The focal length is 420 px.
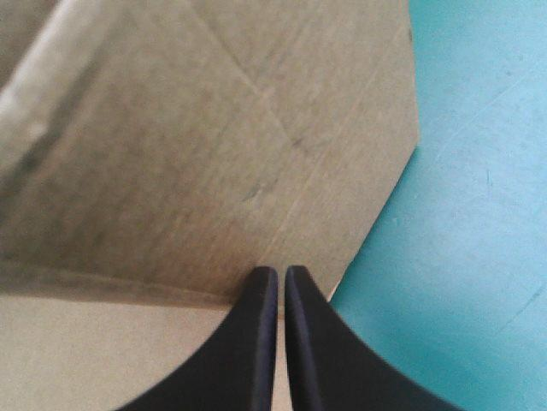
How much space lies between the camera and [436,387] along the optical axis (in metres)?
0.192

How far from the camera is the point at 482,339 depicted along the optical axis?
0.190 metres

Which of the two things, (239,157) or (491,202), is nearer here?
(239,157)

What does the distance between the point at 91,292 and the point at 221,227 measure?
0.032 m

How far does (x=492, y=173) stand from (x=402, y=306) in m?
0.077

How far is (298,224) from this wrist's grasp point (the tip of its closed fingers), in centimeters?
2.4

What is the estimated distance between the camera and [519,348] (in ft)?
0.605

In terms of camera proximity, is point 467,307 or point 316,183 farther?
point 467,307

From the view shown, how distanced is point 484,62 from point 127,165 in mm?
207

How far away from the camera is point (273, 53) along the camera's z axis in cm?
8.3

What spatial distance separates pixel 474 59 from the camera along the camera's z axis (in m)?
0.220

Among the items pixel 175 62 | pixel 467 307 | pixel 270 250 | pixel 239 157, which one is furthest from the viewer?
pixel 467 307

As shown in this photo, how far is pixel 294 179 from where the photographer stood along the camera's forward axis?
0.116 metres

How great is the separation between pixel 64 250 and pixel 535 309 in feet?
0.636

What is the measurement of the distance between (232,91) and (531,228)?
0.568 feet

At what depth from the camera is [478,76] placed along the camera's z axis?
21.7 cm

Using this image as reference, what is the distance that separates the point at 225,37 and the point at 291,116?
3.2 centimetres

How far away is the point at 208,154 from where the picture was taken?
0.083 metres

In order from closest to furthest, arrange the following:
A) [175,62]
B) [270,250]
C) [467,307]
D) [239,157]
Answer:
[175,62] → [239,157] → [270,250] → [467,307]

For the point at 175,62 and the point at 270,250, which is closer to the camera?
the point at 175,62

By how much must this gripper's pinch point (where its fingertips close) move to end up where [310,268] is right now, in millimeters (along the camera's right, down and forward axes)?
(14, 1, 45)

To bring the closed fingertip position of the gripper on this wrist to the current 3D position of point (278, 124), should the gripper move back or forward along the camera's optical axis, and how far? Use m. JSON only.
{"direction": "back", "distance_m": 0.026}

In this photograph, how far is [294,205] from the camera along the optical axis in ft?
0.409

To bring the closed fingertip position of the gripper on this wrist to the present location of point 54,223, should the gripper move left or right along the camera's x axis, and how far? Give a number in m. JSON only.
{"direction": "left", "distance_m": 0.035}

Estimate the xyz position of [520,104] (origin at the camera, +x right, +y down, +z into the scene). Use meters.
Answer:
(0.121, -0.039, 0.207)

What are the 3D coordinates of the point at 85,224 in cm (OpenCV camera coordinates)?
(-3.1, 0.6, 6.9)

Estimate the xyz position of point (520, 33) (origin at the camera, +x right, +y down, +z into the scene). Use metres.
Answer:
(0.125, -0.077, 0.215)
